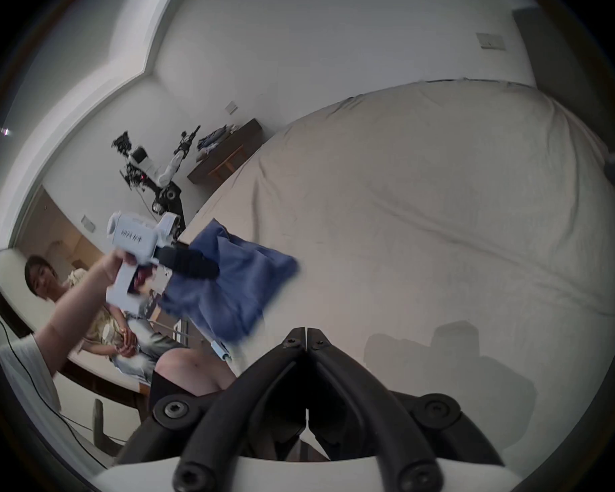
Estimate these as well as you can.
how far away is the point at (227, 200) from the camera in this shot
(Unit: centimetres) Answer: 82.8
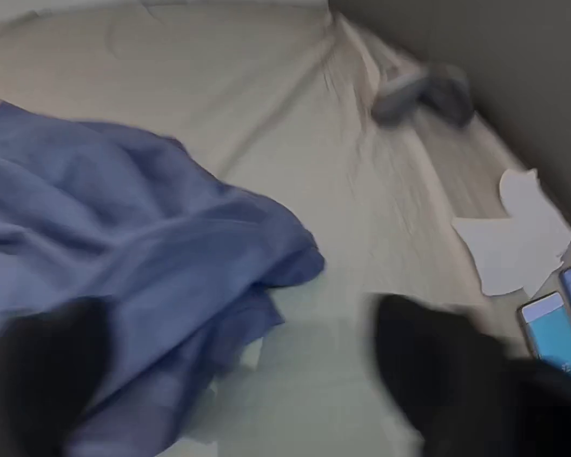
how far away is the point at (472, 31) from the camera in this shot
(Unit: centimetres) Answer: 40.1
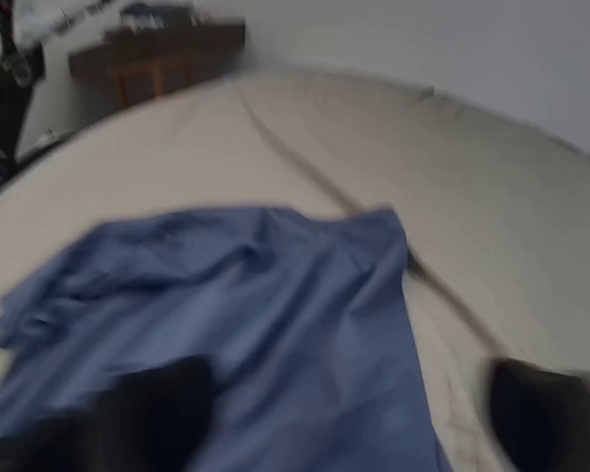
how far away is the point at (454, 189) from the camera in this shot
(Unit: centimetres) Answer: 36.5
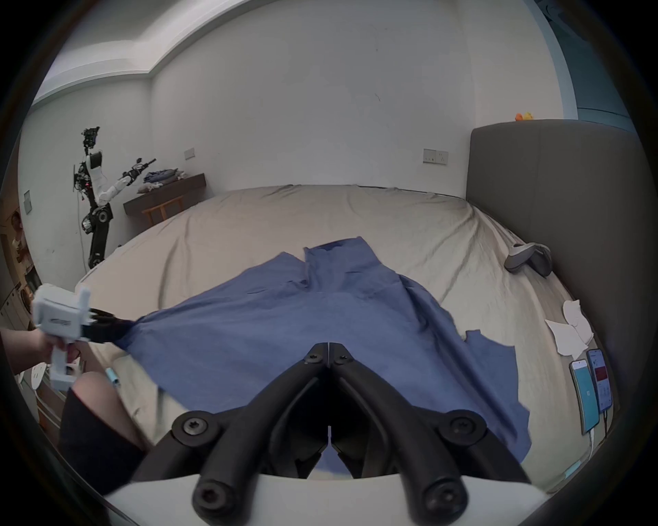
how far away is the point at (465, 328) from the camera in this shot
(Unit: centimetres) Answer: 26.5
